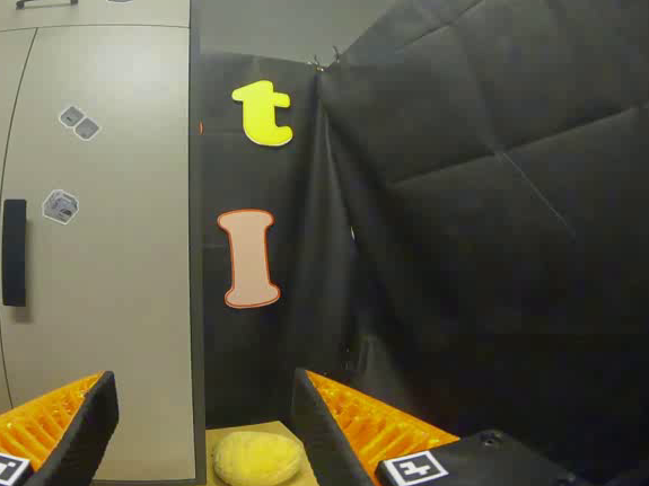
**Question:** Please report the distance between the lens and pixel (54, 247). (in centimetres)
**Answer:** Pixel (54, 247) sits about 34.2 cm away.

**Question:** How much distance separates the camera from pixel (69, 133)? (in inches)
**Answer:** 14.0 in or so.

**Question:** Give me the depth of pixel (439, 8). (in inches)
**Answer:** The camera is 26.1 in from pixel (439, 8).

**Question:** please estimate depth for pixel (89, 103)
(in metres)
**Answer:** Close to 0.371 m.

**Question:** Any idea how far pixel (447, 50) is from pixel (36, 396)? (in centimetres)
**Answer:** About 103.3 cm apart.

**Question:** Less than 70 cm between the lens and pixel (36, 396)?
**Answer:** yes

